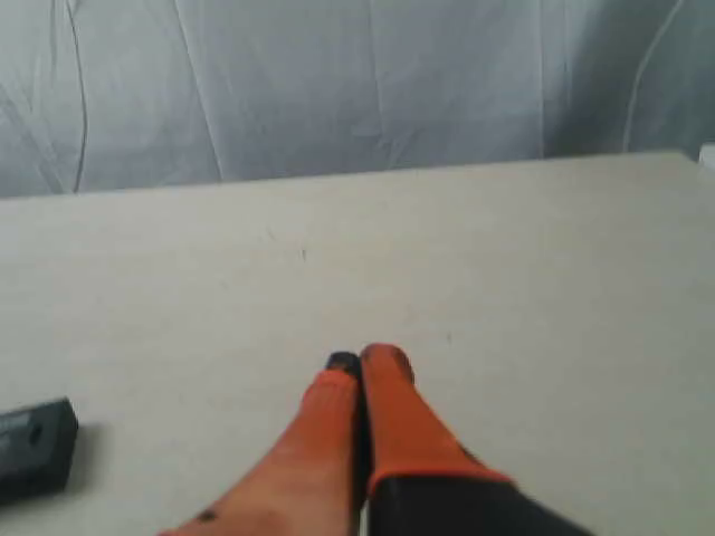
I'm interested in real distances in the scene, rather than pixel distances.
Q1. Let me check the distance from point (552, 422) to point (329, 18). Reply in plain English.
A1. The straight-line distance between point (552, 422) and point (329, 18) is 0.565 metres.

Q2. What's the camera depth reading for point (329, 18)? Reply in plain English.
A2. The depth at point (329, 18) is 0.710 metres.

Q3. Say whether point (477, 477) sits closer to the lens than point (175, 419) does. True or false?
A3. true

